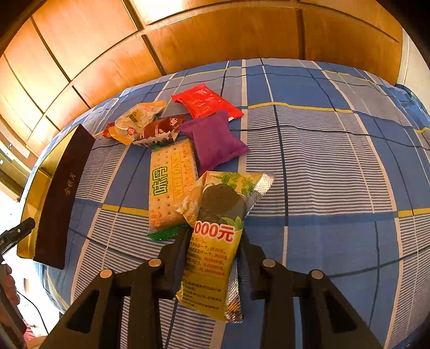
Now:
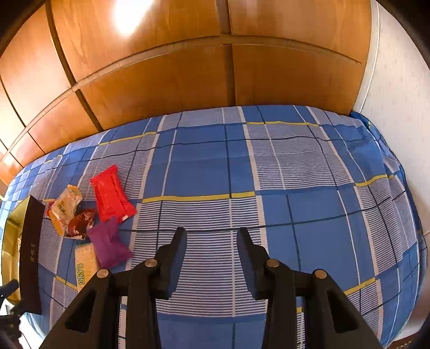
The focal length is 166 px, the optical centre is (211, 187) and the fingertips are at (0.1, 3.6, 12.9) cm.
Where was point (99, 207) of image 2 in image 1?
[192, 112]
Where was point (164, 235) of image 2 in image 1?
[288, 130]
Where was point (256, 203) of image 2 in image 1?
[356, 118]
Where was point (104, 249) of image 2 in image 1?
[213, 138]
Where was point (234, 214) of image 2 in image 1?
[343, 122]
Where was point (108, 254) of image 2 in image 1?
[219, 144]
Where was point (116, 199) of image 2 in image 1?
[216, 103]
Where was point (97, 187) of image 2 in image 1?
[184, 99]
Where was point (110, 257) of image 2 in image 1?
[220, 149]
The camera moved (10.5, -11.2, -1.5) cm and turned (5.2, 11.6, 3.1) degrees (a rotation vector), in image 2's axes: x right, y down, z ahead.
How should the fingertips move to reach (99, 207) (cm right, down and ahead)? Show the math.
In image 1: (192, 112)
Lens distortion: too large to triangulate
Depth ≈ 21.9 cm
Right of the camera ≈ -17.8 cm
Down from the camera ≈ 3.3 cm
Offset = (right, down, depth) − fingertips = (-17.8, 3.3, 21.9) − (0.1, 3.6, 12.9) = (-17.9, -0.3, 9.0) cm
Between the fingers? no
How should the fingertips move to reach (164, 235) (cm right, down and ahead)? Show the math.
In image 1: (288, 130)
Lens distortion: too large to triangulate
Depth ≈ 19.9 cm
Right of the camera ≈ -5.9 cm
Down from the camera ≈ 6.2 cm
Offset = (right, down, depth) − fingertips = (-5.9, 6.2, 19.9) − (0.1, 3.6, 12.9) = (-6.0, 2.6, 7.0) cm
Between the fingers? no
